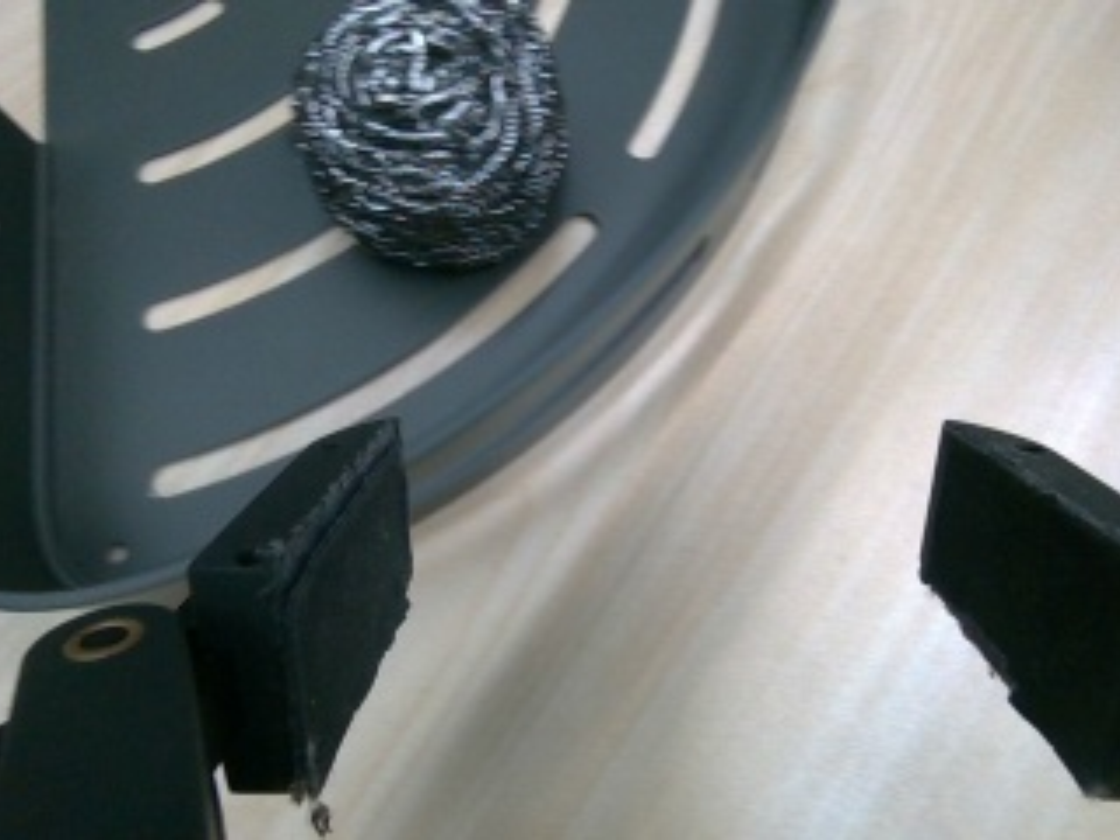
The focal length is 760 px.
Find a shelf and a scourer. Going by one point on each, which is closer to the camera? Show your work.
Shelf: pixel (85, 383), depth: about 17.4 cm
Scourer: pixel (432, 134), depth: about 14.9 cm
Comparison: 14.9 < 17.4
Closer: scourer
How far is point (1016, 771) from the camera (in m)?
0.155
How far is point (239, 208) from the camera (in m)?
0.188
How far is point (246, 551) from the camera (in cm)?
6.8
